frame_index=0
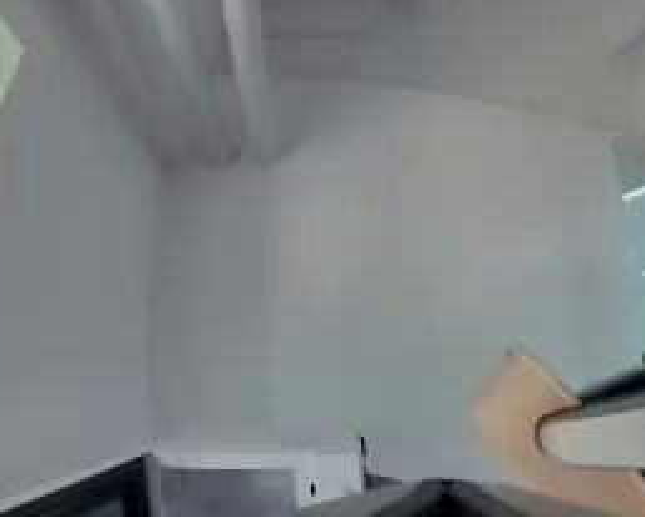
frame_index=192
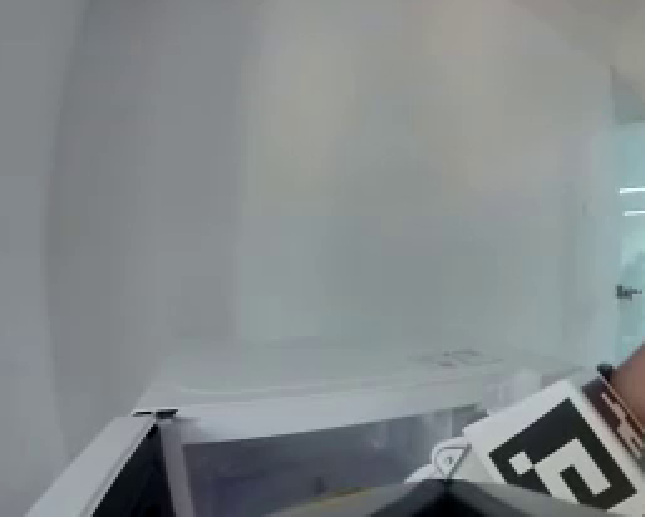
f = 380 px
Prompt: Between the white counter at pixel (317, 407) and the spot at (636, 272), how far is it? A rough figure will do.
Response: My estimate is 7 feet.

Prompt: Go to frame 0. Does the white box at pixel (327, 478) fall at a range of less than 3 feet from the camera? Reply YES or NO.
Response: YES

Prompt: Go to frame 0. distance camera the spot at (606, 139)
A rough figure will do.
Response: About 6 feet from the camera.

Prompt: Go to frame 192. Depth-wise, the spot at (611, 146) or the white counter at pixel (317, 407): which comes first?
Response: The white counter at pixel (317, 407) is nearer.

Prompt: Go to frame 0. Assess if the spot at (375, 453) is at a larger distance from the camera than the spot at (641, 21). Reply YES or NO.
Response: NO

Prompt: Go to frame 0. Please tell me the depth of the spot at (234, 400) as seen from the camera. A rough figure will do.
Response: That's 5 feet.

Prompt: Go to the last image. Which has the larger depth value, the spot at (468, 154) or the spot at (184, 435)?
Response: The spot at (468, 154), I'd say.

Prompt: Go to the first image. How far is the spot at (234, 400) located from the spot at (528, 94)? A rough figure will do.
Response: Just about 8 feet.

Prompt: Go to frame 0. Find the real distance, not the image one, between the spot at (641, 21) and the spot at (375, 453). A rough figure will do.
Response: Around 11 feet.

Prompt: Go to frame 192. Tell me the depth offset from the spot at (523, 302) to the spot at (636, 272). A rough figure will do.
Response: It's 1 foot farther away.

